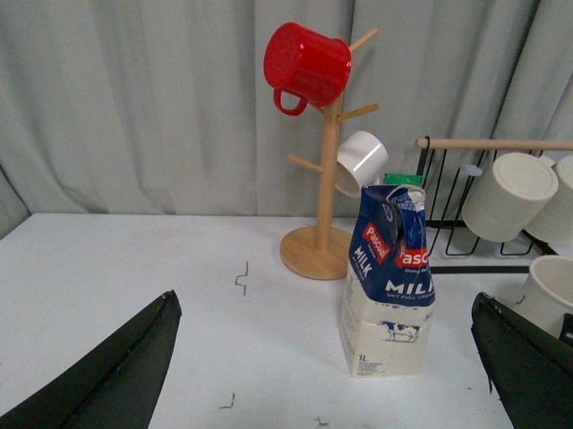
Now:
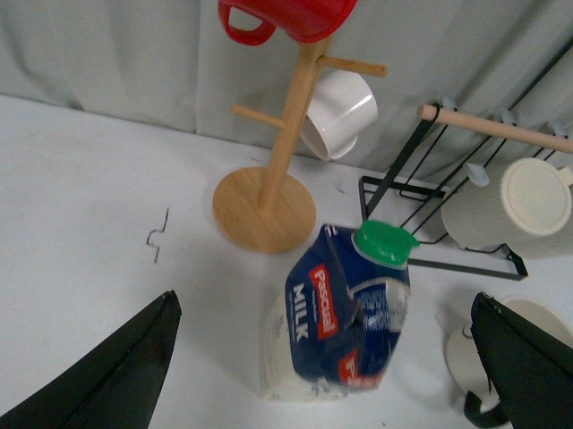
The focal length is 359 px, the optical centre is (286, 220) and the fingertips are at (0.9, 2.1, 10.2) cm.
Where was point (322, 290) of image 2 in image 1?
[374, 239]
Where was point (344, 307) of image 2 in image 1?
[389, 228]
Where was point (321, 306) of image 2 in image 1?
[376, 247]
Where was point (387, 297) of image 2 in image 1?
[410, 196]
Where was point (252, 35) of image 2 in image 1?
[294, 110]
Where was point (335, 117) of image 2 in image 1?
[359, 160]
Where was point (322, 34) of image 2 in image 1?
[335, 95]
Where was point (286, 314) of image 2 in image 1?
[354, 270]
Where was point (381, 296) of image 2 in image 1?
[406, 195]
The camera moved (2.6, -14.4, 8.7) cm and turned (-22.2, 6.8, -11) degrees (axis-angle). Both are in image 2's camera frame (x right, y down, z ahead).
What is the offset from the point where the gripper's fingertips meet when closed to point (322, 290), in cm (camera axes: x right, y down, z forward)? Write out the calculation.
In image 1: (374, 239)
Lens distortion: small
Corrected for the turn = (374, 239) rotated by (22.2, -6.8, 11) degrees = (341, 110)
Parallax in y = 110 − 290 = -180 px
Pixels from centre = 110 − 220 = -110 px
Depth = (focal length × move down − pixels from centre × move ahead) / parallax = (359 × (-14.4) − (-110) × 8.7) / (-180) = (-5169.6 − (-957)) / (-180) = -4212.6 / (-180) = 23.4 cm
Right of the camera = (x − centre x) × depth / focal length = (322 − 286) × 23.4 / 359 = 2.3 cm
Down from the camera = (y − centre y) × depth / focal length = (290 − 220) × 23.4 / 359 = 4.6 cm
From the fingertips = (right, down, depth) − fingertips = (2.3, 4.6, 23.4) − (0.9, 2.1, 10.2) = (1.4, 2.5, 13.2) cm
Would closing now pinch that exact spot? no
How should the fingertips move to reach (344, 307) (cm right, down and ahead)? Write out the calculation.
In image 1: (389, 228)
Lens distortion: small
Corrected for the turn = (389, 228) rotated by (22.2, -6.8, 11) degrees = (359, 102)
Parallax in y = 102 − 307 = -205 px
Pixels from centre = 102 − 220 = -118 px
Depth = (focal length × move down − pixels from centre × move ahead) / parallax = (359 × (-14.4) − (-118) × 8.7) / (-205) = (-5169.6 − (-1026.6)) / (-205) = -4143 / (-205) = 20.2 cm
Right of the camera = (x − centre x) × depth / focal length = (344 − 286) × 20.2 / 359 = 3.3 cm
Down from the camera = (y − centre y) × depth / focal length = (307 − 220) × 20.2 / 359 = 4.9 cm
From the fingertips = (right, down, depth) − fingertips = (3.3, 4.9, 20.2) − (0.9, 2.1, 10.2) = (2.4, 2.8, 10.0) cm
Would closing now pinch that exact spot? no
